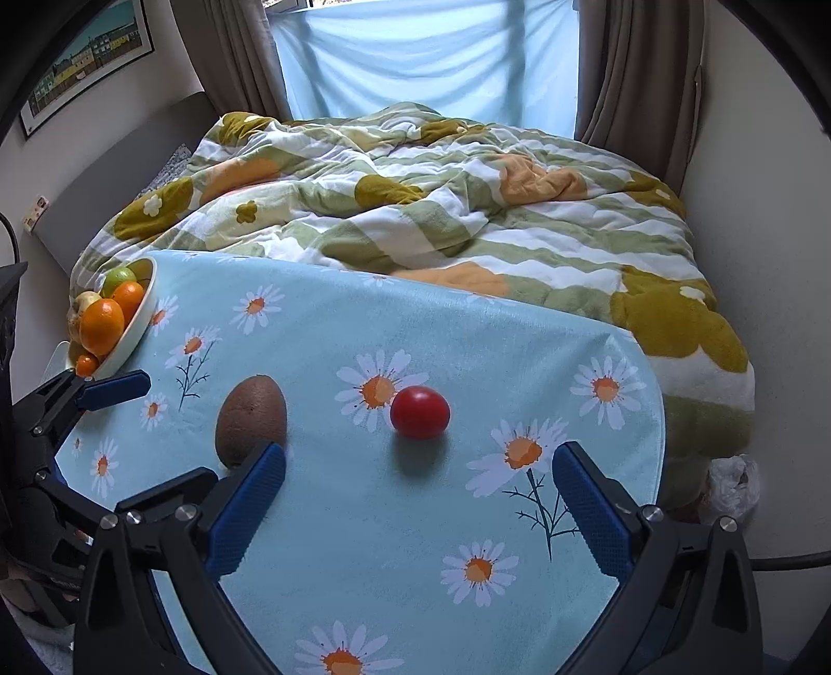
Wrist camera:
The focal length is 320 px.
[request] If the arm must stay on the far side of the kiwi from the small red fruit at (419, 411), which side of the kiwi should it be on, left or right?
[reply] Left.
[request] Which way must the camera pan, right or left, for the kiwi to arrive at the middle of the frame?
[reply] Left.
